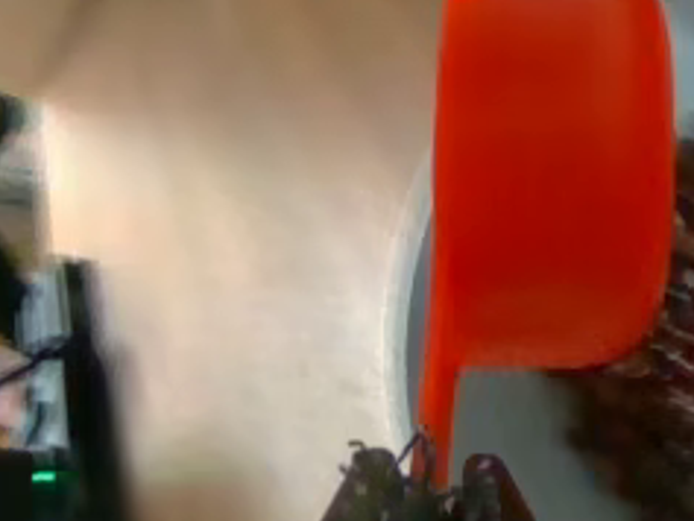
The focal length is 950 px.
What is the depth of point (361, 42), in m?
0.445
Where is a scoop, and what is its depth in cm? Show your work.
Pixel: (554, 109)
Endpoints: (436, 214), (672, 226)
Size in the image = sqrt((672 - 436)^2 + (226 - 214)^2) = 236 px
True size: about 2.5 cm
Distance = focal length * true size / size in the image = 950 * 2.5 / 236 = 10.1 cm
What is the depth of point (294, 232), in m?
0.444
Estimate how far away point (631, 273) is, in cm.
9.9
